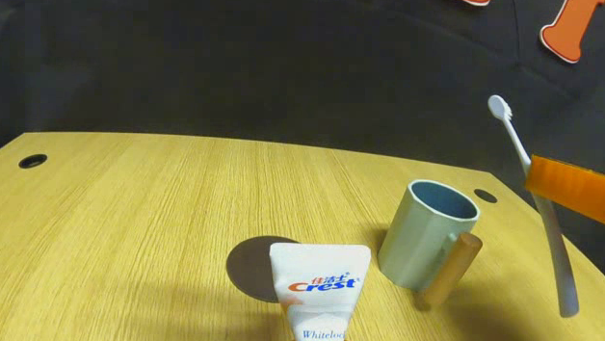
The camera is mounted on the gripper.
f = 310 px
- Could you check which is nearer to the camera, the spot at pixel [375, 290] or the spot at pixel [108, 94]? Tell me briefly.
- The spot at pixel [375, 290].
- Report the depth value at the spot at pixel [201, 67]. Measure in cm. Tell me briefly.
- Close to 48.7 cm.
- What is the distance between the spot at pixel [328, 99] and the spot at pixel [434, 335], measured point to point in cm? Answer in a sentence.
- I get 47.4 cm.
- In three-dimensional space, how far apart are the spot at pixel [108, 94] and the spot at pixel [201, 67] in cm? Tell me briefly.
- Around 18.8 cm.
